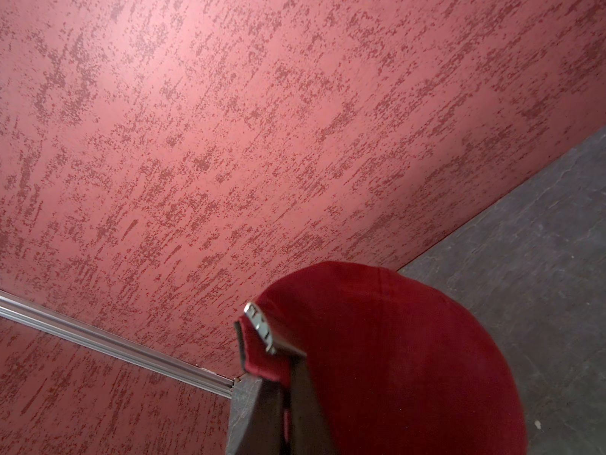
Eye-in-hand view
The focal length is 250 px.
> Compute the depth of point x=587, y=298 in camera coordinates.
34.4 centimeters
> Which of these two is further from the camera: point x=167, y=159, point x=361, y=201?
Point x=361, y=201
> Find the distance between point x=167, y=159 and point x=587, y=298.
59.7 centimeters
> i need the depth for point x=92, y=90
32.3 centimeters
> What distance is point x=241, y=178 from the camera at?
41.5 centimeters
